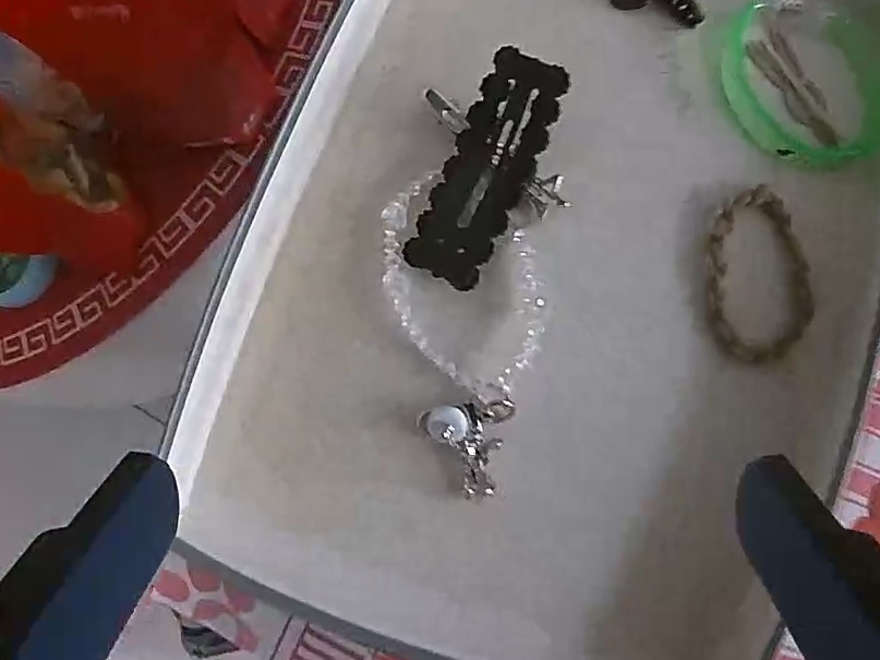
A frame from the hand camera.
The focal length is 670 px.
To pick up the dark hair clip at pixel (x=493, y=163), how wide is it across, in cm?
My estimate is 2.8 cm.
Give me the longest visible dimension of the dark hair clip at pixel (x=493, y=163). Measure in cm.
I'd say 8.0 cm.
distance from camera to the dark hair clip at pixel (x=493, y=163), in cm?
It's about 22.2 cm away.
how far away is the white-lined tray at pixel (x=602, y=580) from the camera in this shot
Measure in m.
I'd say 0.211 m.
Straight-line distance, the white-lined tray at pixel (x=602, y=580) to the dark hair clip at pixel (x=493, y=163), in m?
It's about 0.148 m.
